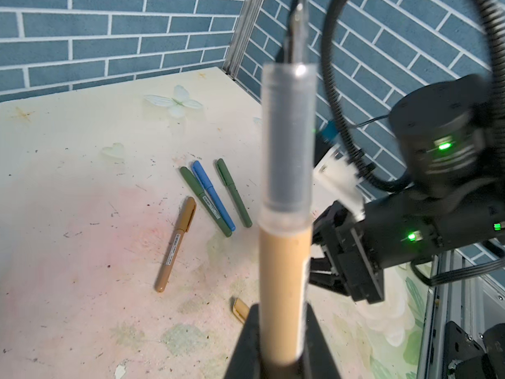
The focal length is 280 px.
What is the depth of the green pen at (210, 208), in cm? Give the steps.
Real size: about 13.8 cm
Opposite edges: (181, 167), (230, 235)
Size in the image = sqrt((230 - 181)^2 + (235 - 167)^2) = 84 px
Distance from the camera = focal length * real size / size in the image = 280 * 13.8 / 84 = 46.0 cm
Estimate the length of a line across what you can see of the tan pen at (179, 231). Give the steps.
Real size: about 12.9 cm
Opposite edges: (156, 290), (193, 199)
Size in the image = sqrt((193 - 156)^2 + (290 - 199)^2) = 98 px
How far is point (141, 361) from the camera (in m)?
0.288
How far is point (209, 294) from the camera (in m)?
0.363
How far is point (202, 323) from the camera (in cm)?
33.6
